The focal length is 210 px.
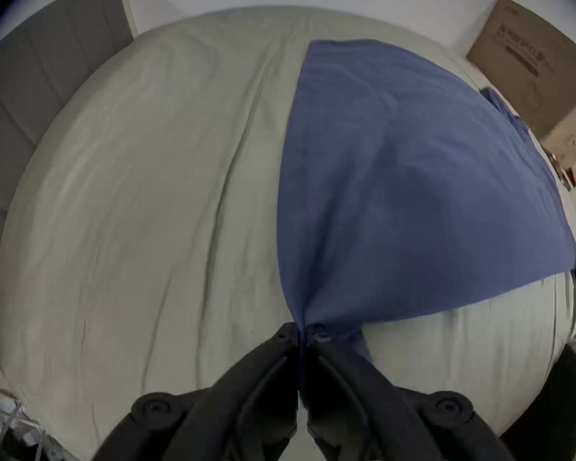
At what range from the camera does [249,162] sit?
0.155 meters

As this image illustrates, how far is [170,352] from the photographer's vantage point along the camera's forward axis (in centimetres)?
10.4

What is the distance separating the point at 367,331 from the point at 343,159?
120 mm

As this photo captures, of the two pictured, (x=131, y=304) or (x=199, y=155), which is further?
(x=199, y=155)

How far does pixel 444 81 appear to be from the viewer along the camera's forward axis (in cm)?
18.0

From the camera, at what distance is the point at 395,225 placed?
0.130 meters

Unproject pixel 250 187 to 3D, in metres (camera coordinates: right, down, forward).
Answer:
(-0.027, -0.031, 0.147)

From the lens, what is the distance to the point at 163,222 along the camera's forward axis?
0.135 m

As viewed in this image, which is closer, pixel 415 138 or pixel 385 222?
pixel 385 222

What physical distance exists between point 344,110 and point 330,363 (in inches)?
7.54

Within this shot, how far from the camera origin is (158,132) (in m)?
0.170

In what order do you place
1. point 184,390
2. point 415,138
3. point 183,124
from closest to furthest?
point 184,390 < point 415,138 < point 183,124

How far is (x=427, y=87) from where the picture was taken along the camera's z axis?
0.579 feet

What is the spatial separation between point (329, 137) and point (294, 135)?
1.12 inches

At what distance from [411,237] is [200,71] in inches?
12.48

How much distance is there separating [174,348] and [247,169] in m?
0.135

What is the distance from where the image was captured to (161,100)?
0.634 ft

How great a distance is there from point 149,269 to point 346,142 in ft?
0.568

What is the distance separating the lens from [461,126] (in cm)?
15.5

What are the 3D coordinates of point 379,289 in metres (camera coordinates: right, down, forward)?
(0.056, 0.036, 0.117)

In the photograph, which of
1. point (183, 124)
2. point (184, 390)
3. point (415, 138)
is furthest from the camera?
point (183, 124)

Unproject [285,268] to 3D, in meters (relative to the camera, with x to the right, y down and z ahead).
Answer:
(-0.002, 0.023, 0.125)

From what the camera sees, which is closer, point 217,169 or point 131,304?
point 131,304
